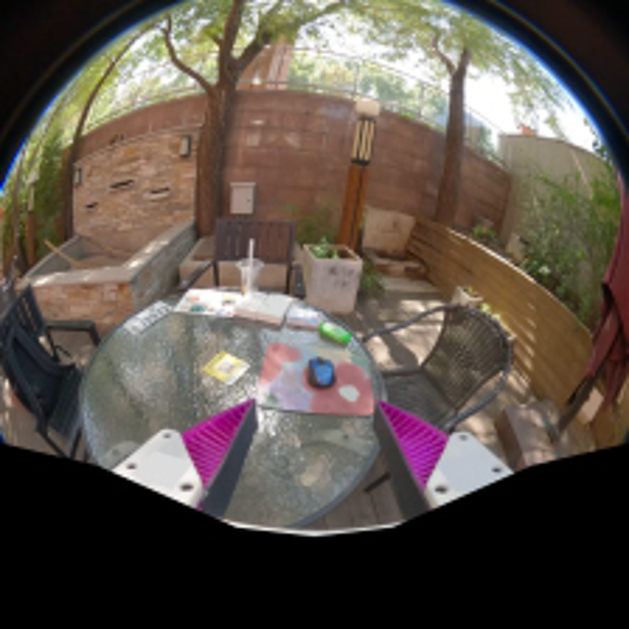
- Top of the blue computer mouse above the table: 35 mm
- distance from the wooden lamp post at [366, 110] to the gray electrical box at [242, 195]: 1960 mm
